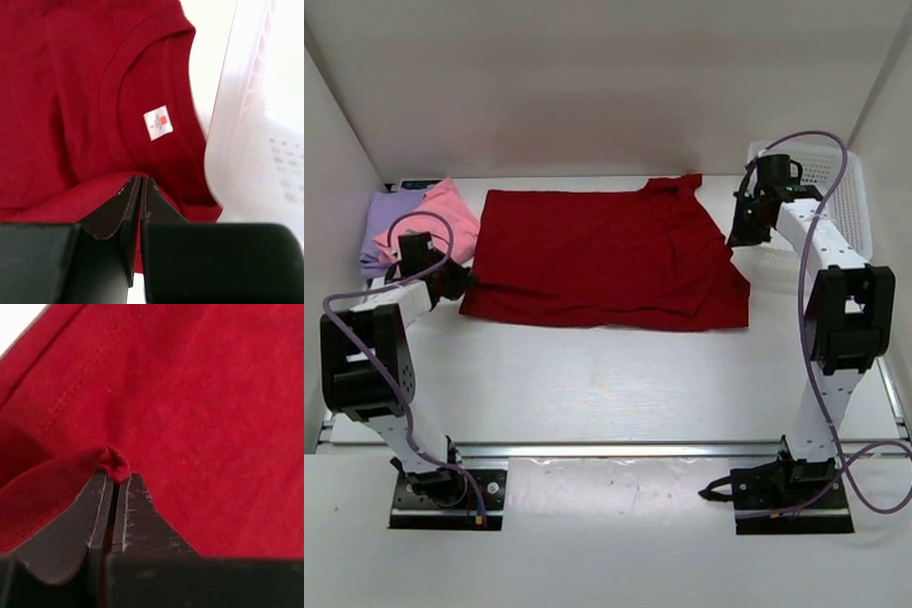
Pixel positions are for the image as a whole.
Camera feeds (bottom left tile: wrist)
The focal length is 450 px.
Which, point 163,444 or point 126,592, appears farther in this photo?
point 163,444

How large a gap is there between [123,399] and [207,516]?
4.26 inches

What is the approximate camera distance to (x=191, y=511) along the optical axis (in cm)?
26.5

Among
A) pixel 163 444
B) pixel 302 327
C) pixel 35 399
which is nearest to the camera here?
pixel 35 399

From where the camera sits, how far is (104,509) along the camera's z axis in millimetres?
107

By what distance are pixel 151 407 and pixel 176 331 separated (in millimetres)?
37

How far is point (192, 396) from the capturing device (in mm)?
230

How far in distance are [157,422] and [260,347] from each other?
8.1 cm

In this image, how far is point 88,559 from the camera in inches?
3.08

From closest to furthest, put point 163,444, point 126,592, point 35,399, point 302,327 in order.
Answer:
1. point 126,592
2. point 35,399
3. point 163,444
4. point 302,327

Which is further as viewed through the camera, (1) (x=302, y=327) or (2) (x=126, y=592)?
(1) (x=302, y=327)

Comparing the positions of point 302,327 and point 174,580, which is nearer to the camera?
point 174,580

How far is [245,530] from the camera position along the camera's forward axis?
312 mm

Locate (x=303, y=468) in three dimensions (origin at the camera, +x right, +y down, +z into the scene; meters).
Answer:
(0.109, 0.008, 0.332)

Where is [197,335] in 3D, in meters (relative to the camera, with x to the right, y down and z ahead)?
(0.022, -0.058, 0.217)

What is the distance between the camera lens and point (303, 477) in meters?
0.337

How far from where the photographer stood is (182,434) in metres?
0.235

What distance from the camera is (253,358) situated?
25.3cm

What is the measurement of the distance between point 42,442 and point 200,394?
9.1 cm

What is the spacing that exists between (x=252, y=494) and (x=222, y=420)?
0.232 ft

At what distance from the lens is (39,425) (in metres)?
0.178

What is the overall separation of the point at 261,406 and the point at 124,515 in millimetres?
190

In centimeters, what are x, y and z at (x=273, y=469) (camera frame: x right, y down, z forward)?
(8.1, 0.9, 30.7)
